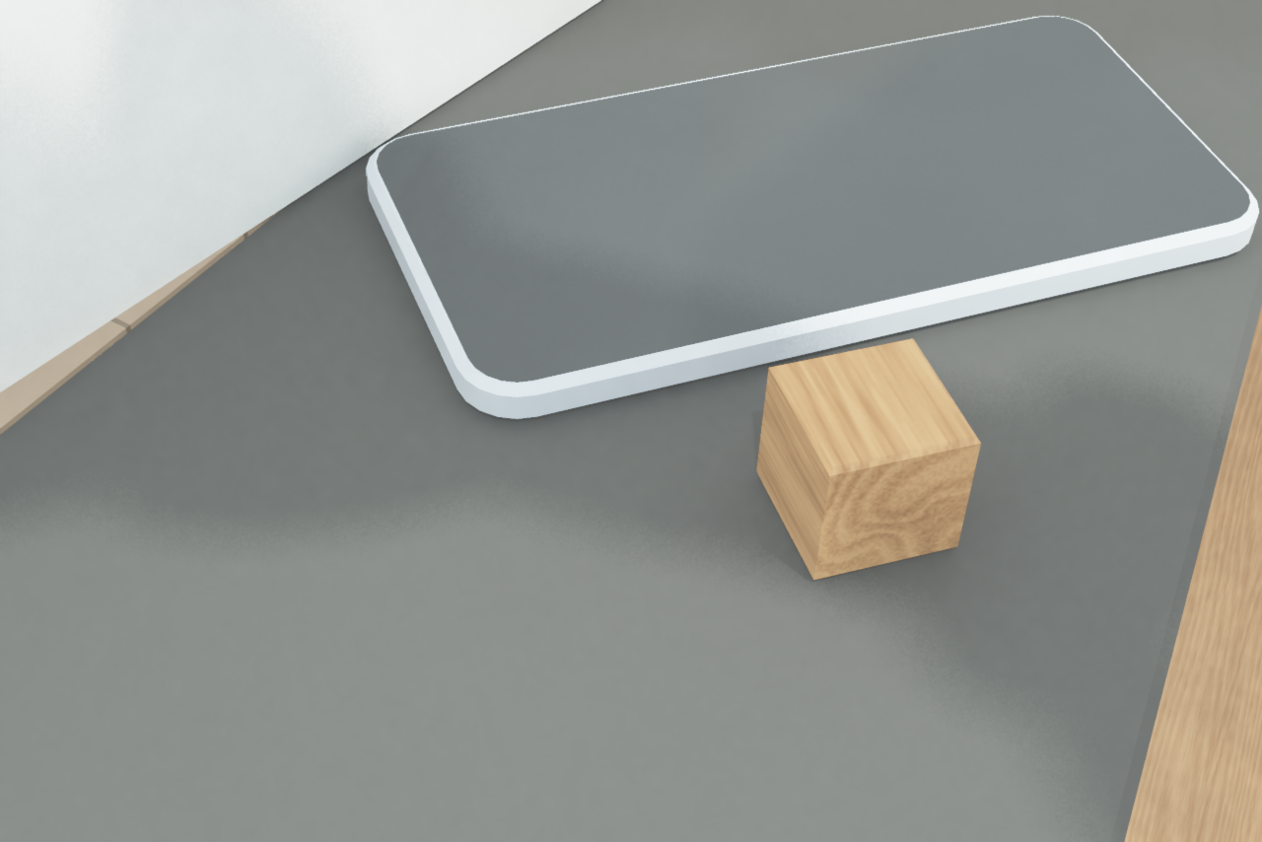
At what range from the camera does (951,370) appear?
0.355m

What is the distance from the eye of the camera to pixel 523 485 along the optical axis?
33.1cm

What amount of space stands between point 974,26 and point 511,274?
13.8cm

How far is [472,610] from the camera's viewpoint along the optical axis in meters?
0.311

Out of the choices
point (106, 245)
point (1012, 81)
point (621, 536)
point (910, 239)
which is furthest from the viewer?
point (1012, 81)

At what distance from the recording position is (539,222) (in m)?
0.368

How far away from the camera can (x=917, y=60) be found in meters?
0.411

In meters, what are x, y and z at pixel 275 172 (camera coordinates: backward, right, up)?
(-0.372, -0.066, 0.046)

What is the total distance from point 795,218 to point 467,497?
0.087 meters

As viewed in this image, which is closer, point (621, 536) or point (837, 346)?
point (621, 536)

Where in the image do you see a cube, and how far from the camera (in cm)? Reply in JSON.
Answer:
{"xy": [866, 457], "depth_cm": 30.3}

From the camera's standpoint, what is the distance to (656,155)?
38.4 cm

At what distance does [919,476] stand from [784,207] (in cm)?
8.3

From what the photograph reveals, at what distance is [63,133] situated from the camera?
32.4cm

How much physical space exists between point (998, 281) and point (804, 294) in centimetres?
3.6

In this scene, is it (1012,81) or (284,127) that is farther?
(1012,81)

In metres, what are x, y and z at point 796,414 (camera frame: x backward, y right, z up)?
(-0.310, 0.025, 0.001)

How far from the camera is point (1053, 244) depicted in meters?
0.369
